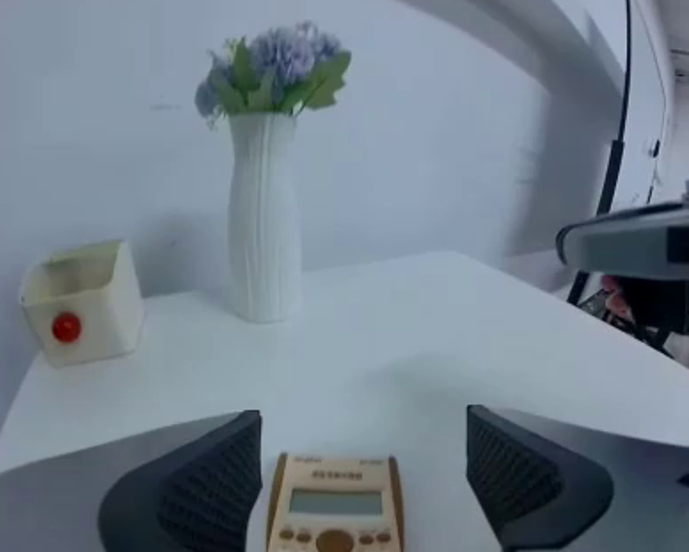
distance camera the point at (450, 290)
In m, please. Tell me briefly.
From the viewpoint of this photo, the point at (450, 290) is 0.444 m away.
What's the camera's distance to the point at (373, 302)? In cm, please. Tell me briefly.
In camera coordinates, the point at (373, 302) has a depth of 39.8 cm.
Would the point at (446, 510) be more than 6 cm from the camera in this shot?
yes
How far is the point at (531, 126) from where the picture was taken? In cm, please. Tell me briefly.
The point at (531, 126) sits 77.4 cm from the camera.
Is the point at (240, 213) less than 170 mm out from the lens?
no
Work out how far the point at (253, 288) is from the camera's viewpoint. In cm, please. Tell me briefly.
Measured from the camera, the point at (253, 288) is 31.3 cm away.
